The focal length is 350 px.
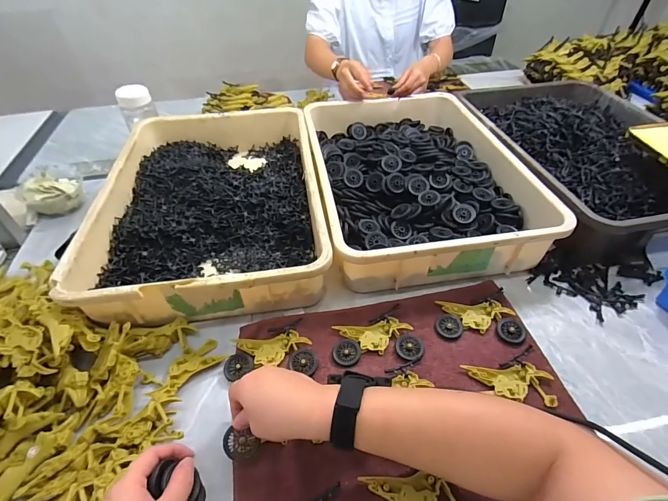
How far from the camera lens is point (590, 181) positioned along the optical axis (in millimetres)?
673

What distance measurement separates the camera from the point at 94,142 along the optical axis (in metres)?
0.921

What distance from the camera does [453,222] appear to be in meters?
0.607

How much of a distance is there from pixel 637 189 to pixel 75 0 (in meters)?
2.449

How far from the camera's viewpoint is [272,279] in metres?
0.452

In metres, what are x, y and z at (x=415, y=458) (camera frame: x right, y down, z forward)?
(0.068, 0.173, 0.284)

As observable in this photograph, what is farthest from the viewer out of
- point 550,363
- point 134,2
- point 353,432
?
point 134,2

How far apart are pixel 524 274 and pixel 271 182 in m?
0.467

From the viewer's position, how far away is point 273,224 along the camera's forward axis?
0.623 metres

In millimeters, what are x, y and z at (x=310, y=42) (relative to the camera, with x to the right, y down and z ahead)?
(-66, -587, 1027)

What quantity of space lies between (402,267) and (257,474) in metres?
0.311

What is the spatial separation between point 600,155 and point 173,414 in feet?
2.860

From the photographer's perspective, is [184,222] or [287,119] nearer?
[184,222]

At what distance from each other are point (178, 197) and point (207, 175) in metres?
0.068

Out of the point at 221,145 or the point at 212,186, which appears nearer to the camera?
the point at 212,186

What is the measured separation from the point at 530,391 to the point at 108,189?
27.41 inches

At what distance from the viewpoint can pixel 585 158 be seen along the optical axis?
0.706 m

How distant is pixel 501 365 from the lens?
17.51 inches

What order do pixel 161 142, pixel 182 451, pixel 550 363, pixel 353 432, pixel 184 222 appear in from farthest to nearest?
pixel 161 142 > pixel 184 222 > pixel 550 363 > pixel 182 451 > pixel 353 432

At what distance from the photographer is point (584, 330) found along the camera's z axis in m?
0.487

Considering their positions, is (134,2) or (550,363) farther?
(134,2)

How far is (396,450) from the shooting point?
11.29 inches

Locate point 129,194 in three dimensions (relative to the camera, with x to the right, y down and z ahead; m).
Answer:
(-0.372, -0.100, 0.654)
